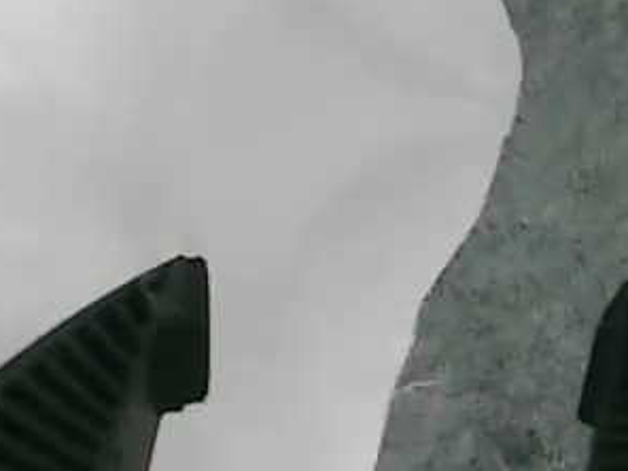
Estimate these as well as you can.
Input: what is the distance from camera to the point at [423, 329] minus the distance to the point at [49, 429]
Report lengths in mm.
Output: 203 mm
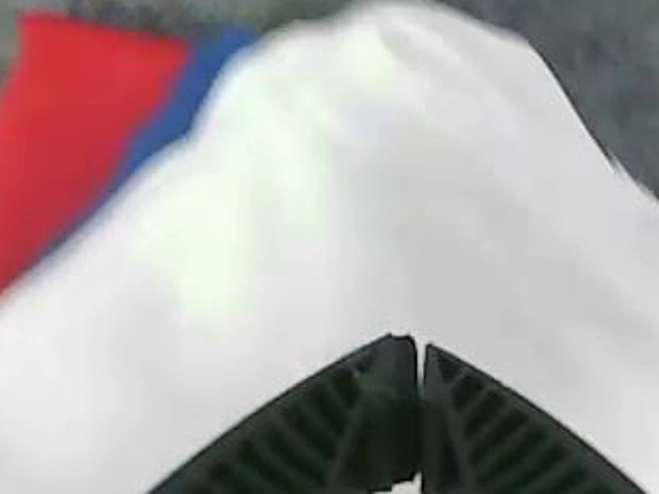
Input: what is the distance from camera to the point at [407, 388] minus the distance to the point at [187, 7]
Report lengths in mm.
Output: -99 mm
